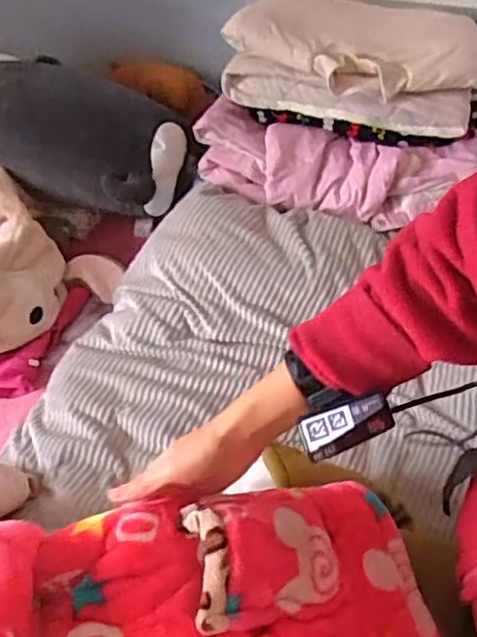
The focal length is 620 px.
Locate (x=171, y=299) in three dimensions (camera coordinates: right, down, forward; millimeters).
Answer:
(-99, -30, 974)

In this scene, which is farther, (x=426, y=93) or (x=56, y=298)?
(x=56, y=298)

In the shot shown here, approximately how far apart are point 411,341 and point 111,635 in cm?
29.0

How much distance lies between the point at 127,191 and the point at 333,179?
0.35 metres

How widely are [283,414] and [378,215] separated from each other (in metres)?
0.61

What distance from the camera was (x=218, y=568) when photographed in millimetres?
447

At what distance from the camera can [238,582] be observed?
0.45 metres

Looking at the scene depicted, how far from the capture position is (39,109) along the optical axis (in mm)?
1085

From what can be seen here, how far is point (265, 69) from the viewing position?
1.02 metres

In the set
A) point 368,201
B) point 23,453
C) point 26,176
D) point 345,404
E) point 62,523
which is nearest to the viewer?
point 345,404

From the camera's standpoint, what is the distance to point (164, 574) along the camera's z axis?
1.538 feet

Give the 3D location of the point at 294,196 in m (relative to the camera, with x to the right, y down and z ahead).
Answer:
(0.095, -0.205, 1.045)

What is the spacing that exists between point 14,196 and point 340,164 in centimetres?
55.4

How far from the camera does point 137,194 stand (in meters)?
1.09

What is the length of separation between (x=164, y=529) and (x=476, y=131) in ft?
2.84

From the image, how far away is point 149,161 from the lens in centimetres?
113.2

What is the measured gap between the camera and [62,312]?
108.9 cm

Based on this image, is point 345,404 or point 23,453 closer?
point 345,404

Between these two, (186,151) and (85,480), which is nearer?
(85,480)

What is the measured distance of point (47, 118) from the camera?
42.80 inches

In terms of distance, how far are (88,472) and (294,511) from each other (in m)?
0.44

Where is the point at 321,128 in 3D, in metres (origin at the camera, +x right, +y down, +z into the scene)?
(0.143, -0.325, 1.064)

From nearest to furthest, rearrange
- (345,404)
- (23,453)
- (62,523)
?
(345,404)
(62,523)
(23,453)
